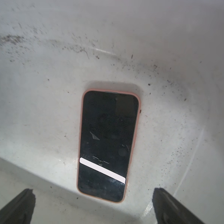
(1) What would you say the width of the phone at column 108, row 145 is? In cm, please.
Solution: For the phone at column 108, row 145, the width is 7.4 centimeters.
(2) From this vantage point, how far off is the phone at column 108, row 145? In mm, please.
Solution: The camera is separated from the phone at column 108, row 145 by 177 millimeters.
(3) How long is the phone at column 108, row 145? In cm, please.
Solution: Taking its longest dimension, the phone at column 108, row 145 measures about 15.6 centimeters.
